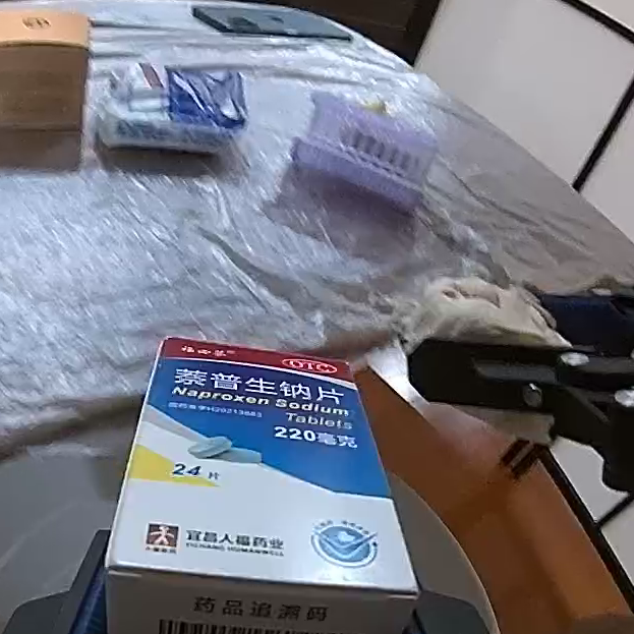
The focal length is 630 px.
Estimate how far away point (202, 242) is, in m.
0.233
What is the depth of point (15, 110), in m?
0.255
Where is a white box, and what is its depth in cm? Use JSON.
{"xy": [261, 584], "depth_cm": 8.8}
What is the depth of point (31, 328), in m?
0.187
